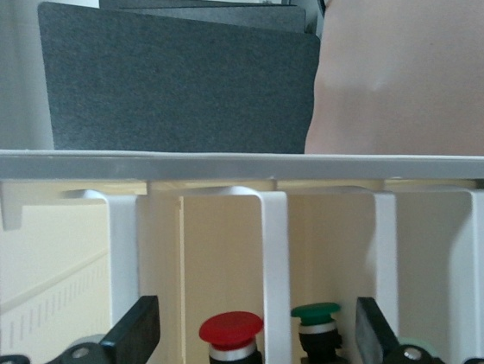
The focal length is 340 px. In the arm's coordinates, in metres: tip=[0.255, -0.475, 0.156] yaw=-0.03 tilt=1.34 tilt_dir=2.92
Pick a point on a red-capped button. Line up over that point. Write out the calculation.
Red-capped button: pixel (230, 332)
Where the gripper would land: (279, 313)
Offset right in the image ≈ -0.047 m
Offset up in the image ≈ -0.021 m
Image right, in the arm's axes = (cos(yaw), sin(yaw)) = (cos(-0.03), sin(-0.03)) = (1.000, -0.030)
Image up, in the arm's axes = (-sin(yaw), cos(yaw)) = (0.030, 1.000)
Move = offset right × image right + offset up × image up = -0.047 × (1.000, -0.030) + (-0.021) × (0.030, 1.000) = (-0.048, -0.020) m
Target = tip + move = (0.255, -0.475) + (-0.048, -0.020) = (0.207, -0.495) m
Length of the move = √((-0.048)² + (-0.020)²) = 0.052 m
Already lined up (within 0.02 m)? 0.052 ≥ 0.02, so no
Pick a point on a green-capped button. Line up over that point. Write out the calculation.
Green-capped button: pixel (316, 316)
Where the gripper would land: (279, 313)
Offset right in the image ≈ -0.069 m (measured in the arm's xy plane; from this camera angle, the point appears right of the landing spot)
Offset up in the image ≈ -0.022 m
Image right, in the arm's axes = (cos(yaw), sin(yaw)) = (cos(-0.03), sin(-0.03)) = (1.000, -0.030)
Image up, in the arm's axes = (-sin(yaw), cos(yaw)) = (0.030, 1.000)
Move = offset right × image right + offset up × image up = -0.069 × (1.000, -0.030) + (-0.022) × (0.030, 1.000) = (-0.070, -0.020) m
Target = tip + move = (0.255, -0.475) + (-0.070, -0.020) = (0.185, -0.495) m
Length of the move = √((-0.070)² + (-0.020)²) = 0.073 m
Already lined up (within 0.02 m)? 0.073 ≥ 0.02, so no
